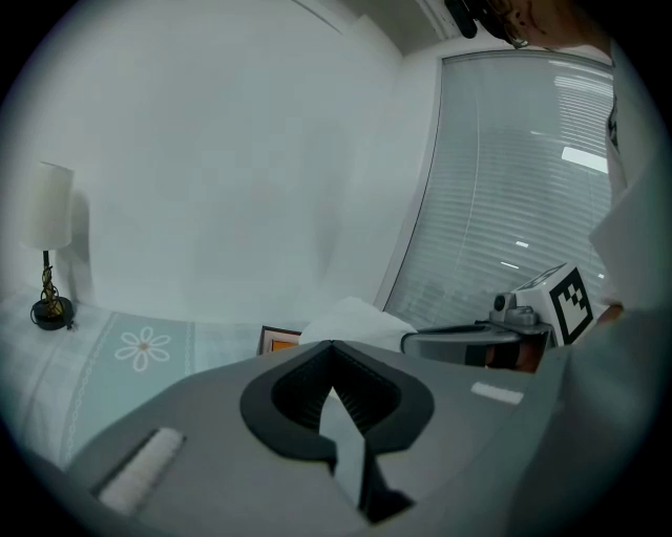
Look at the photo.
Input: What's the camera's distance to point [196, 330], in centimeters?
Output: 38
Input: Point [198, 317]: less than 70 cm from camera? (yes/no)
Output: yes
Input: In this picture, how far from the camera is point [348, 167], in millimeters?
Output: 611
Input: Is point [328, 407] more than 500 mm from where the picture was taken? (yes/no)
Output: no
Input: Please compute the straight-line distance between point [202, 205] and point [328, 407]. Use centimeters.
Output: 64
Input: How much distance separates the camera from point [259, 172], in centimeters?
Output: 42
